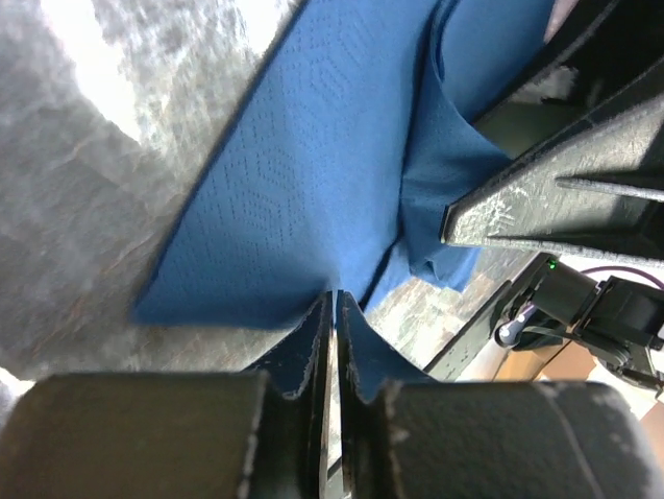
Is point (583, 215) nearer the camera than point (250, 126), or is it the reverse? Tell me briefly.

The nearer to the camera, of point (583, 215) and point (250, 126), is point (250, 126).

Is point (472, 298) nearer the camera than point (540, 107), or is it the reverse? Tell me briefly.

The nearer to the camera, of point (472, 298) and point (540, 107), is point (540, 107).

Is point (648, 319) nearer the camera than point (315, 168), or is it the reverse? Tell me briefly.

The nearer to the camera, of point (648, 319) and point (315, 168), is point (315, 168).

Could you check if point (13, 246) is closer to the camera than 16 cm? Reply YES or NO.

YES

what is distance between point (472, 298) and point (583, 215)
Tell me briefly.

Going straight from point (472, 298) to point (583, 215) covers 22 cm.

